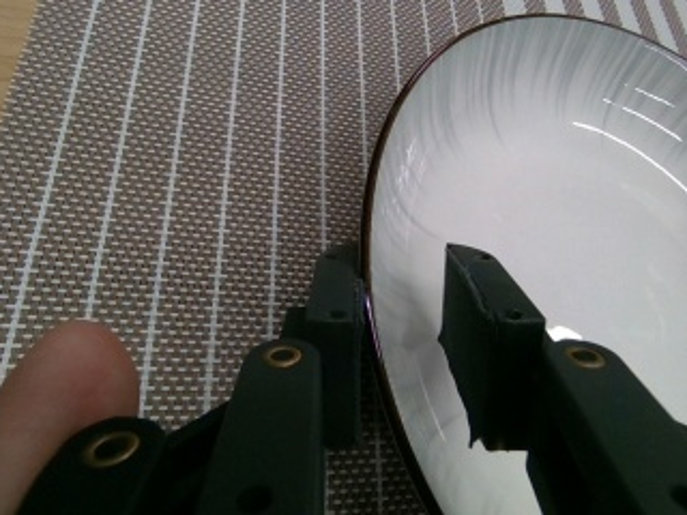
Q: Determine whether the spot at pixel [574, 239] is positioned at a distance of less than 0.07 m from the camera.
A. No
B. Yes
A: A
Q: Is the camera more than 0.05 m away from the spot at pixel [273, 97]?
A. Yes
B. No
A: A
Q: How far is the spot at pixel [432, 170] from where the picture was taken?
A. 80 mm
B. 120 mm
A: B
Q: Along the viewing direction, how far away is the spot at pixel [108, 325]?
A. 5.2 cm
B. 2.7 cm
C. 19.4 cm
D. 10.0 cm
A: D
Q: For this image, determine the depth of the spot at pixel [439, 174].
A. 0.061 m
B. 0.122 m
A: B
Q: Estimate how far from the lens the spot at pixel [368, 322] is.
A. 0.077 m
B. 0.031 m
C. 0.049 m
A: A
